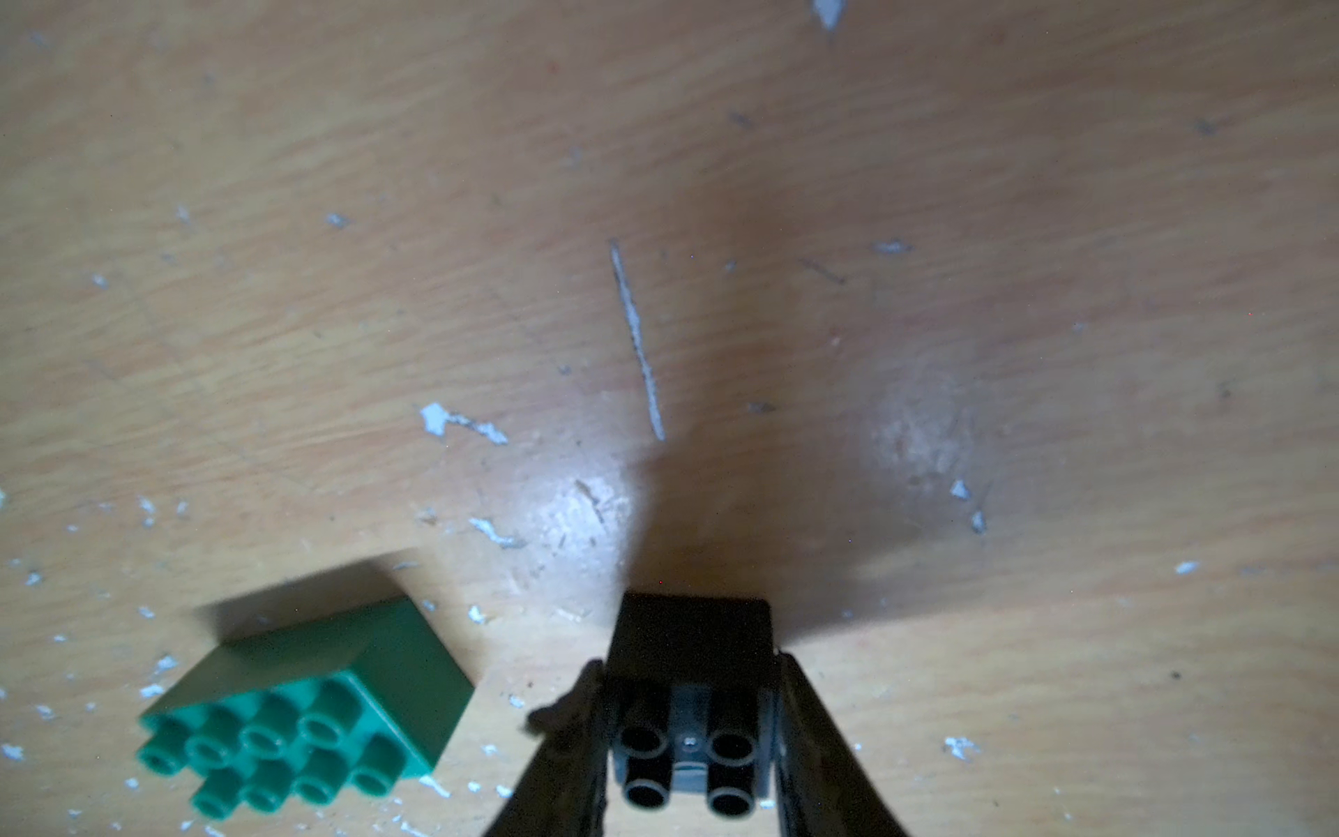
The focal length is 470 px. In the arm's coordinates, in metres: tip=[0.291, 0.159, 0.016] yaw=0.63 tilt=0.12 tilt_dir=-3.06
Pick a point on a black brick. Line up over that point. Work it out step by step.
Black brick: pixel (689, 637)
Going straight down, the gripper lands at: (684, 641)
Offset right in the picture ≈ 0.002 m
Offset up in the picture ≈ 0.012 m
Picture right, in the arm's axes = (cos(yaw), sin(yaw)) = (cos(0.63), sin(0.63)) = (0.808, 0.589)
Picture up, in the arm's axes = (-sin(yaw), cos(yaw)) = (-0.589, 0.808)
Move = offset right · picture right + offset up · picture up = 0.002 · (0.808, 0.589) + 0.012 · (-0.589, 0.808) = (-0.005, 0.011) m
New position = tip + move = (0.291, 0.159) + (-0.005, 0.011) = (0.286, 0.170) m
Length of the move = √((-0.005)² + 0.011²) = 0.012 m
Lined up before the move (within 0.02 m)? 0.012 < 0.02, so yes
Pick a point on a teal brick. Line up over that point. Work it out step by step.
Teal brick: pixel (319, 696)
Going straight down, the gripper lands at: (684, 641)
Offset right in the picture ≈ -0.071 m
Offset up in the picture ≈ 0.000 m
Picture right, in the arm's axes = (cos(yaw), sin(yaw)) = (cos(0.63), sin(0.63)) = (0.808, 0.589)
Picture up, in the arm's axes = (-sin(yaw), cos(yaw)) = (-0.589, 0.808)
Move = offset right · picture right + offset up · picture up = -0.071 · (0.808, 0.589) + 0.000 · (-0.589, 0.808) = (-0.057, -0.042) m
New position = tip + move = (0.291, 0.159) + (-0.057, -0.042) = (0.234, 0.117) m
Length of the move = √((-0.057)² + (-0.042)²) = 0.071 m
Lined up before the move (within 0.02 m)? 0.071 ≥ 0.02, so no
